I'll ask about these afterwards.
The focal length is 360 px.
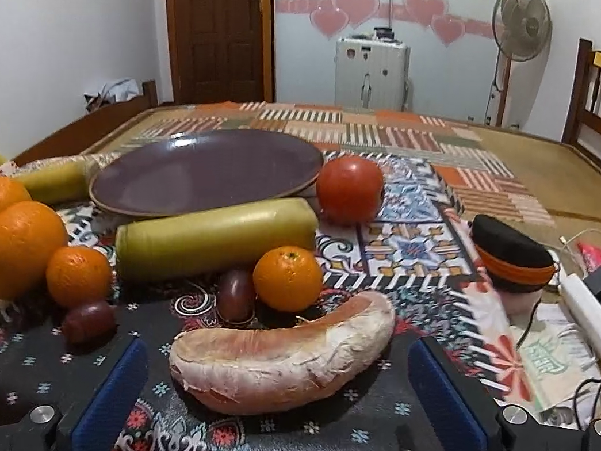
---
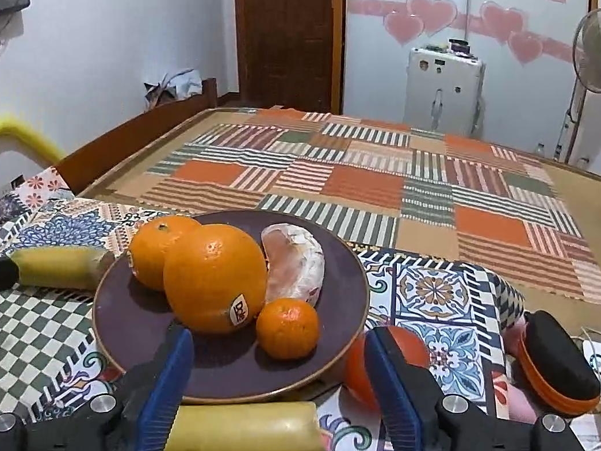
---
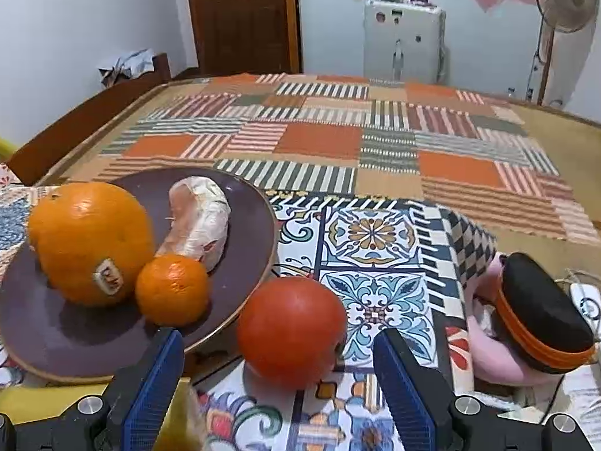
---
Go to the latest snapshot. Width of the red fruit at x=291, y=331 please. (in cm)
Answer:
~4.4 cm
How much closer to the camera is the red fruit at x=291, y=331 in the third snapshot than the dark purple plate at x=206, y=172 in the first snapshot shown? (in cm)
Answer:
16.8 cm
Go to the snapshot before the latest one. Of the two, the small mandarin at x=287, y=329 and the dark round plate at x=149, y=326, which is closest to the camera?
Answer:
the small mandarin
